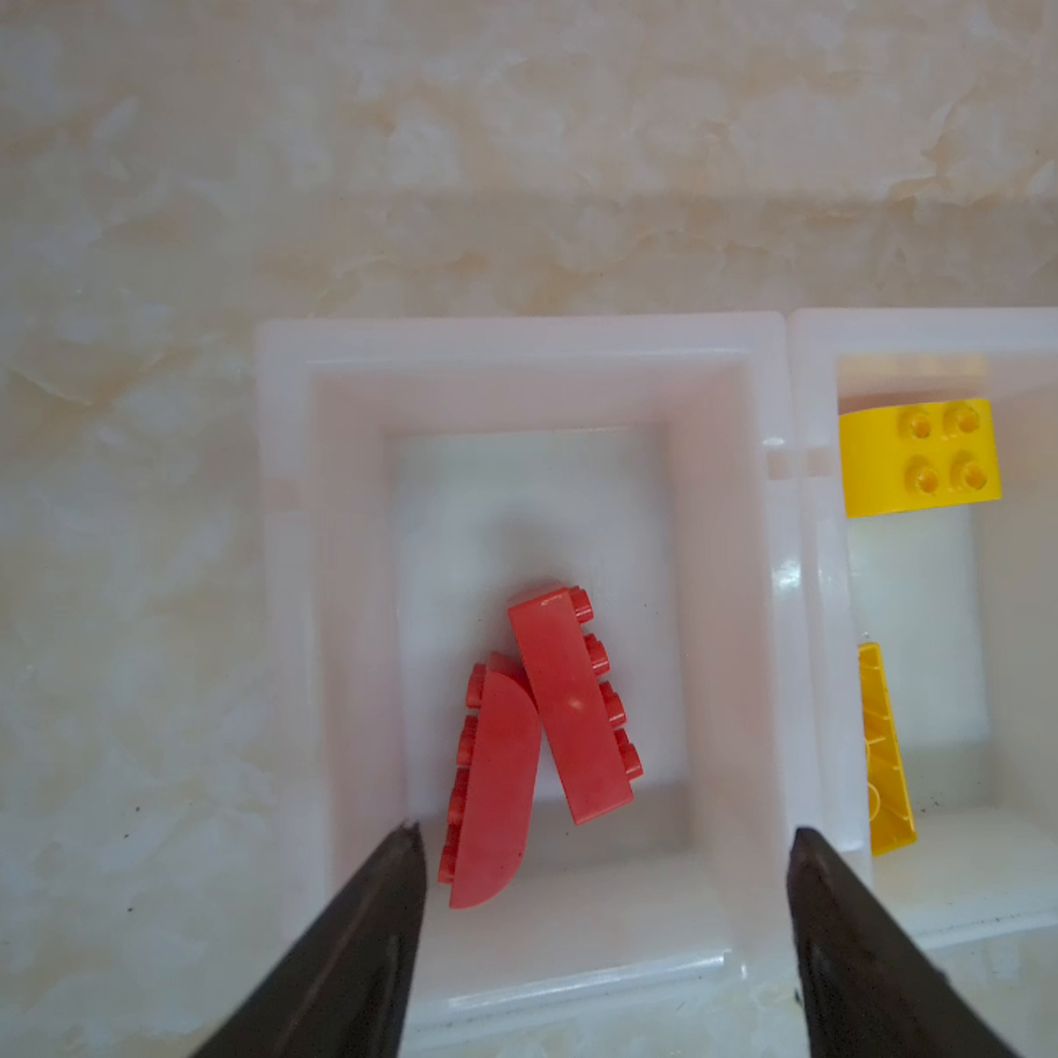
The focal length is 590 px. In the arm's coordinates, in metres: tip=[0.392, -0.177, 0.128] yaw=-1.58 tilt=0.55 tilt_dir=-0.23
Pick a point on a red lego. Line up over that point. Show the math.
Red lego: at (579, 707)
Going straight down, the gripper lands at: (563, 722)
Gap right in the image ~ 0.005 m
Gap up in the image ~ 0.004 m
Image right, in the arm's axes = (cos(yaw), sin(yaw)) = (cos(-1.58), sin(-1.58)) = (-0.009, -1.000)
Image up, in the arm's axes = (-sin(yaw), cos(yaw)) = (1.000, -0.009)
Move = gap right * image right + gap up * image up = 0.005 * (-0.009, -1.000) + 0.004 * (1.000, -0.009) = (0.004, -0.005) m
New position = tip + move = (0.392, -0.177) + (0.004, -0.005) = (0.396, -0.182) m
Distance to move = sqrt(0.004**2 + (-0.005)**2) = 0.006 m
Lined up already (within 0.02 m)? 0.006 < 0.02, so yes
